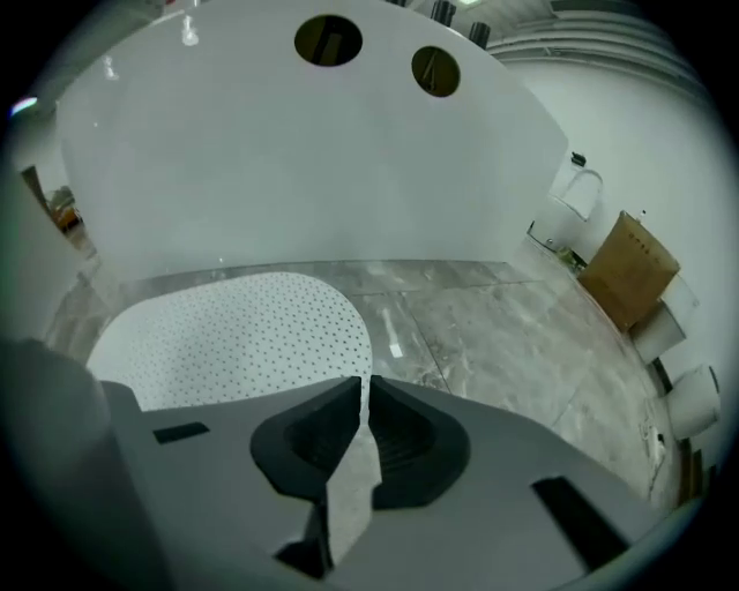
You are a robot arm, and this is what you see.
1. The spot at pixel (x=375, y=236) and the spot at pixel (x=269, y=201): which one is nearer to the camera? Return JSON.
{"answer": "spot at pixel (x=269, y=201)"}
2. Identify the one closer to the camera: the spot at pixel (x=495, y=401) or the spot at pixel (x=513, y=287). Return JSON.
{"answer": "spot at pixel (x=495, y=401)"}
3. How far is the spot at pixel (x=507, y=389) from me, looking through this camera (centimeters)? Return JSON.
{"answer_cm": 27.6}
